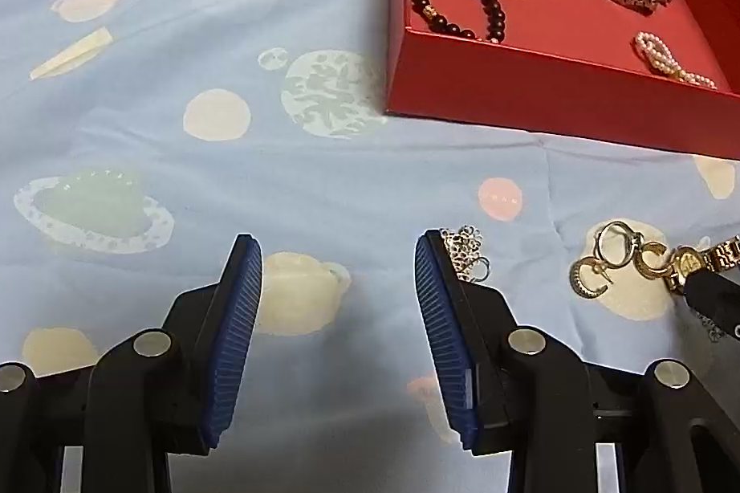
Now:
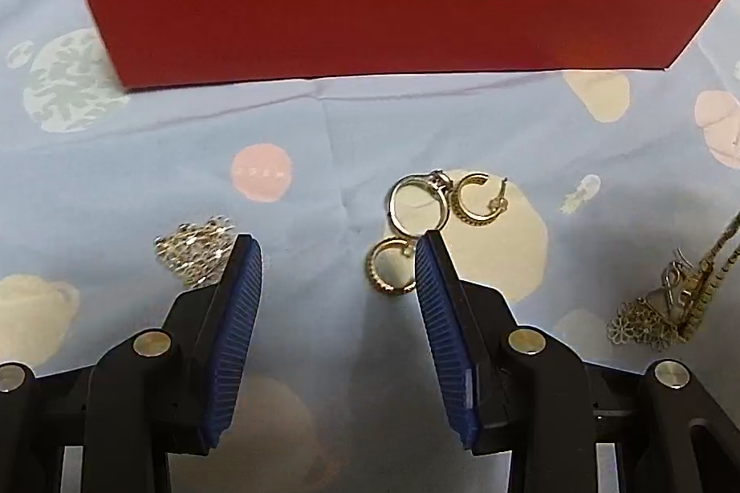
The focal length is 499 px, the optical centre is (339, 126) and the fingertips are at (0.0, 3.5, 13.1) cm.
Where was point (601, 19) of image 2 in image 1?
[721, 120]
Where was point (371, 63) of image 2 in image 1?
[570, 127]
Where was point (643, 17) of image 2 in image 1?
out of view
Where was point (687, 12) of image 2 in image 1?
out of view
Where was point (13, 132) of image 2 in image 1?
[272, 127]
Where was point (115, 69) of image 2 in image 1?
[382, 94]
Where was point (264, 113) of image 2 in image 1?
[503, 153]
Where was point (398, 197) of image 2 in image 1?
[605, 236]
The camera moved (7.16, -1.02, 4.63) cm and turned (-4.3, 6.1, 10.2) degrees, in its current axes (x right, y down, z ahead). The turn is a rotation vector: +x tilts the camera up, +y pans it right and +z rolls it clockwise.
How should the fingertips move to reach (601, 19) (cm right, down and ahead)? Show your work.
Same point in image 1: (721, 120)
Lens distortion: too large to triangulate
Estimated depth ≈ 16.2 cm
Right of the camera ≈ 9.6 cm
Down from the camera ≈ -3.9 cm
From the fingertips = (right, down, depth) − fingertips = (9.6, -3.9, 16.2) − (0.0, 3.5, 13.1) = (9.6, -7.4, 3.1) cm
Between the fingers? no
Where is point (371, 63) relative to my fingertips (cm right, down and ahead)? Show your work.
Same point in image 1: (570, 127)
Lens distortion: too large to triangulate
Estimated depth ≈ 17.1 cm
Right of the camera = (x − centre x) × depth ÷ focal length = (371 − 339) × 17.1 ÷ 499 = 1.1 cm
Down from the camera = (y − centre y) × depth ÷ focal length = (63 − 126) × 17.1 ÷ 499 = -2.2 cm
From the fingertips = (right, down, depth) − fingertips = (1.1, -2.2, 17.1) − (0.0, 3.5, 13.1) = (1.1, -5.7, 4.0) cm
Between the fingers? no
